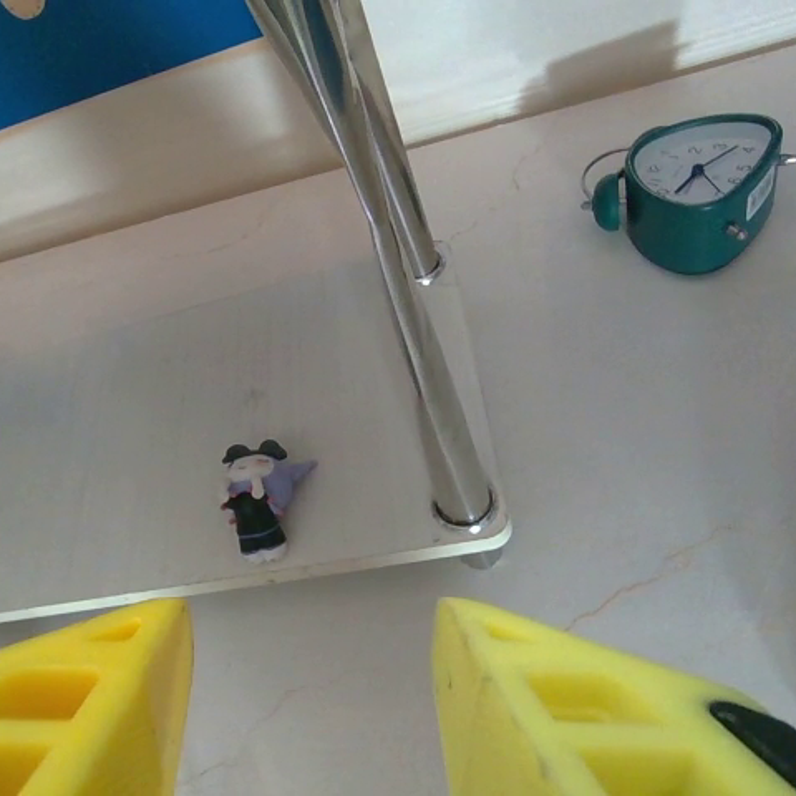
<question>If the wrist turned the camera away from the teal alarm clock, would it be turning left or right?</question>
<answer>left</answer>
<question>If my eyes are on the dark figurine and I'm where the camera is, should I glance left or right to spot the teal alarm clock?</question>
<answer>right</answer>
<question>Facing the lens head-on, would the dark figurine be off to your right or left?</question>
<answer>right</answer>
